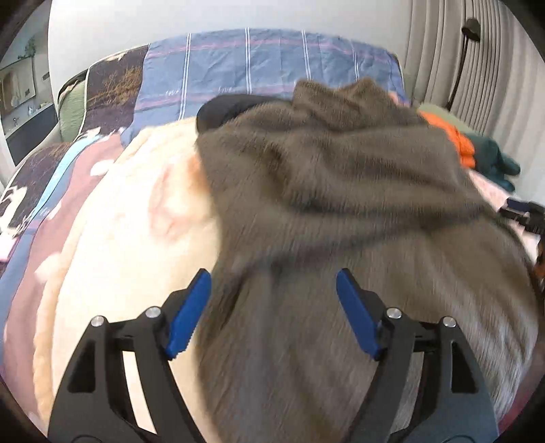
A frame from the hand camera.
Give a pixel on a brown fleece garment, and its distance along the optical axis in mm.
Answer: (341, 222), 188 mm
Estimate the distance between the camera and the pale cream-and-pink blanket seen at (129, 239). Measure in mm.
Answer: approx. 221 mm
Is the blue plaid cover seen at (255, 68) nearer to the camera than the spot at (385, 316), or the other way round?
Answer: the spot at (385, 316)
